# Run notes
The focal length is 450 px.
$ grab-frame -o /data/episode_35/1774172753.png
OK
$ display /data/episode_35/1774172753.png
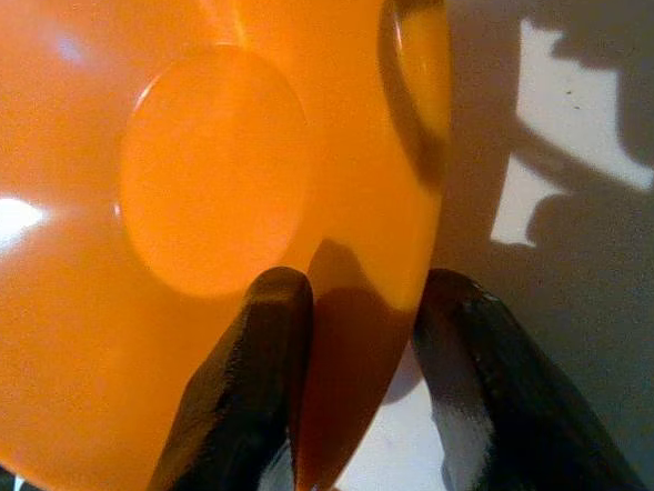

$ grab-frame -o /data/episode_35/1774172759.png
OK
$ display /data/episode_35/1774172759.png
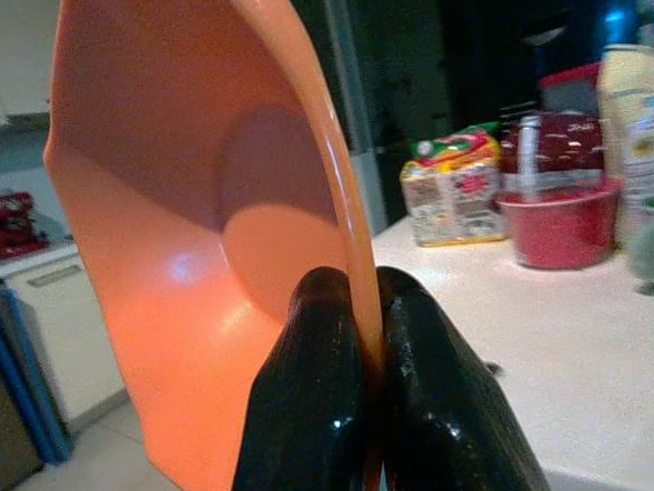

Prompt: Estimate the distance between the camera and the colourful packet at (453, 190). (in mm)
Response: 614 mm

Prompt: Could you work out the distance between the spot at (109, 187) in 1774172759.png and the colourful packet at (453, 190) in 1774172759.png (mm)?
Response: 506 mm

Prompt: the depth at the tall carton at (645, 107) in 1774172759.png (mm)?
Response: 433 mm

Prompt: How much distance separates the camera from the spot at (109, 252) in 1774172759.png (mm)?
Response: 188 mm

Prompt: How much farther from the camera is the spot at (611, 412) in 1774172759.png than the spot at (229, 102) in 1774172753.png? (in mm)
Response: 139 mm

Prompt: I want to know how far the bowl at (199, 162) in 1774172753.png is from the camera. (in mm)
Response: 152 mm

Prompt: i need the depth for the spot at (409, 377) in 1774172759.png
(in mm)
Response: 60 mm

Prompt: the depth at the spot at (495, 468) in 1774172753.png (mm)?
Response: 62 mm

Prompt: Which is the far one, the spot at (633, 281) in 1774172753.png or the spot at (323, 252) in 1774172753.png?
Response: the spot at (323, 252) in 1774172753.png

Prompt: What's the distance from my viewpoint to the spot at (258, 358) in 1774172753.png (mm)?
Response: 66 mm

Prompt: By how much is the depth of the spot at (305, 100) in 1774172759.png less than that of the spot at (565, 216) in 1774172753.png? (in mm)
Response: 33 mm

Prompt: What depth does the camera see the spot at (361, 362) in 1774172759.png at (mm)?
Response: 68 mm

